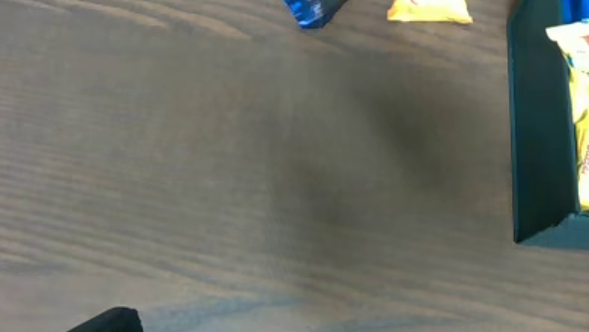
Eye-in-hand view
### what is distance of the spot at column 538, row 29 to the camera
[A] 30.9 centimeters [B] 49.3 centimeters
A

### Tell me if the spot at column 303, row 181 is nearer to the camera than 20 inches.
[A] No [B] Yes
B

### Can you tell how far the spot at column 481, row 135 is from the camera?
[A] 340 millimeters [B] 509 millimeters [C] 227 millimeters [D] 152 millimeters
A

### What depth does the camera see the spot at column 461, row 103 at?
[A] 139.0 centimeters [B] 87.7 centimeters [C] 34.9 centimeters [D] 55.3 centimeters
C

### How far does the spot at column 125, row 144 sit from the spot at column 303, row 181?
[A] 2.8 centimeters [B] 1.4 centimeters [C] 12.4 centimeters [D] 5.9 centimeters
C

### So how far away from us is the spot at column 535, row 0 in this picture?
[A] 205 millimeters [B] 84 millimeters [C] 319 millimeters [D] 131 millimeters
C

